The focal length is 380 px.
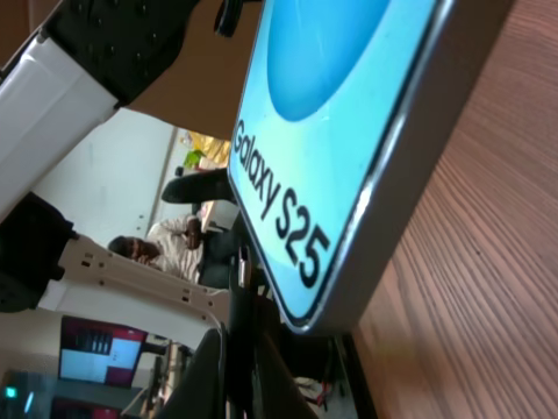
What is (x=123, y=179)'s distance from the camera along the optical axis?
2896 mm

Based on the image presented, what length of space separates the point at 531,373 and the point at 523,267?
0.08 m

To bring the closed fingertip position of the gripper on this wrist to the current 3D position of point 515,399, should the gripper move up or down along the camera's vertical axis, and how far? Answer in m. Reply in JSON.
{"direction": "down", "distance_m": 0.103}

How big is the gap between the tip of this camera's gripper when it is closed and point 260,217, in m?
0.04

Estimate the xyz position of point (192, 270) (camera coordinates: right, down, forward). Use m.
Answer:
(-0.555, 0.389, 2.357)

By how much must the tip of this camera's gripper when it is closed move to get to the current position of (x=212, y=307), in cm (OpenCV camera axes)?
(-6.4, 7.4, 31.8)

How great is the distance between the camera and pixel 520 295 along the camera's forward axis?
305 mm

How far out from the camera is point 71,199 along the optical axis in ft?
9.47

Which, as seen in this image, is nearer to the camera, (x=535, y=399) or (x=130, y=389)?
(x=535, y=399)

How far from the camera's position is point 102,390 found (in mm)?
1767

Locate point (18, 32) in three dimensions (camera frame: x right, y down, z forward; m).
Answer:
(-0.558, -0.380, 0.745)

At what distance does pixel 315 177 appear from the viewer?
0.05 meters

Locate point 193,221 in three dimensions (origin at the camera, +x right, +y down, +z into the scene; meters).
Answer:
(-0.567, 0.081, 2.444)

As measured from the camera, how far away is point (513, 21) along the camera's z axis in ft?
1.23

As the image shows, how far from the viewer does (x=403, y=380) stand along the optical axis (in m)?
0.39

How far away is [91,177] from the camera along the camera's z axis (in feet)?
9.28

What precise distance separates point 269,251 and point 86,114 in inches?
8.29

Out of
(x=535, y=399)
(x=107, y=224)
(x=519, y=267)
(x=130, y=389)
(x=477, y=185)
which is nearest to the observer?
(x=535, y=399)

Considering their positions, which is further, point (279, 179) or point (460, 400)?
point (460, 400)

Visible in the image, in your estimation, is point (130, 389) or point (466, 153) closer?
point (466, 153)

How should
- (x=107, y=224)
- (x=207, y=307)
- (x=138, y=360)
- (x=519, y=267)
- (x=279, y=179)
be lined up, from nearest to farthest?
(x=279, y=179), (x=519, y=267), (x=207, y=307), (x=138, y=360), (x=107, y=224)

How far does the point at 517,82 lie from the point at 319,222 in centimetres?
38.2

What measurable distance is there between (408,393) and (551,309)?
0.16 m

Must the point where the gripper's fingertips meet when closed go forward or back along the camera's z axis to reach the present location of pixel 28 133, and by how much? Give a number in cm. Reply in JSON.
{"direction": "forward", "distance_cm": 13.5}

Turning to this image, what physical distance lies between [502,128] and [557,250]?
122mm

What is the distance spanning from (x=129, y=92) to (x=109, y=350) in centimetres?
165.9

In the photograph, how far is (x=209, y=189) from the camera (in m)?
1.51
